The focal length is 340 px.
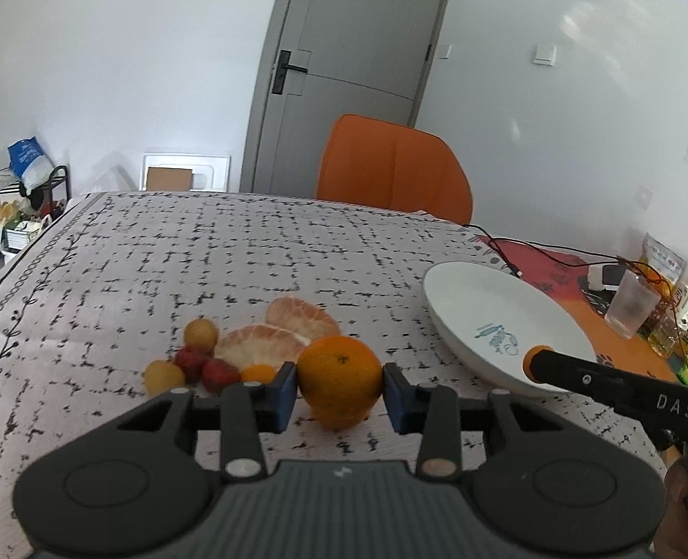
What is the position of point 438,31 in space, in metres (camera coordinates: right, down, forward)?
(0.525, -1.385, 1.420)

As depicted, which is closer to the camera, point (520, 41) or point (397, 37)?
point (520, 41)

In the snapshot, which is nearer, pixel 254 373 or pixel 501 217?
pixel 254 373

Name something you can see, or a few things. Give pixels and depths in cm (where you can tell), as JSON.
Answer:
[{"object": "orange chair", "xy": [395, 171], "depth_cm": 87.3}, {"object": "small orange fruit", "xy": [258, 373], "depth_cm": 20.0}, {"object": "clear plastic cup", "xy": [631, 308]}, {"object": "yellow round fruit", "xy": [164, 376], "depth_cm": 17.5}, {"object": "grey door", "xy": [345, 81], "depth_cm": 150.6}, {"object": "black cable", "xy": [536, 249]}]

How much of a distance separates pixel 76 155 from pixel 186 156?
2.157ft

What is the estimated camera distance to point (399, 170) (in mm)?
874

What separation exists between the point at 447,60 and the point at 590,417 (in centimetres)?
174.9

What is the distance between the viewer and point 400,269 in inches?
15.98

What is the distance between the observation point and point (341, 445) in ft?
0.612

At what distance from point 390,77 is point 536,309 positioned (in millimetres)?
1634

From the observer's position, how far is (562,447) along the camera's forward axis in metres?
0.056

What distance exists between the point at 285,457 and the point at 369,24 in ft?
6.091

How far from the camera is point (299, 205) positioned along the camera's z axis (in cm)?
52.6

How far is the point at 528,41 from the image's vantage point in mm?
893

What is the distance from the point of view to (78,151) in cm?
125.2

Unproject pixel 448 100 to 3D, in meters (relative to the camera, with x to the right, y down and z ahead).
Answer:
(0.513, -0.883, 1.418)

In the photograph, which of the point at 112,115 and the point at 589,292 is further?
the point at 112,115

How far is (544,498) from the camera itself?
0.141 feet
